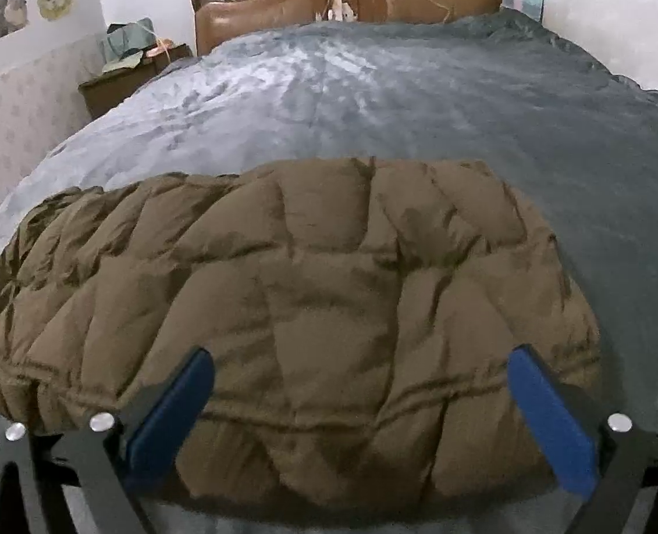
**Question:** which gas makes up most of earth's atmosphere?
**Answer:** Nitrogen

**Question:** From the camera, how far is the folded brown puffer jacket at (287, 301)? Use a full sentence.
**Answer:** The depth of the folded brown puffer jacket at (287, 301) is 15 cm.

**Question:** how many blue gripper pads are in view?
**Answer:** Two blue pads

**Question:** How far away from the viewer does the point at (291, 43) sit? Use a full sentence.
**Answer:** The range from the camera to the point at (291, 43) is 140 cm.

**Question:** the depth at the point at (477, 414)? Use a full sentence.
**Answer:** The point at (477, 414) appears at a camera distance of 12 cm.

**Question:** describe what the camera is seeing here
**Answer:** A folded brown quilted item lies on a bed with a shiny grey-blue cover, between two blue-padded gripper fingers, with a brown headboard and a small nightstand behind.

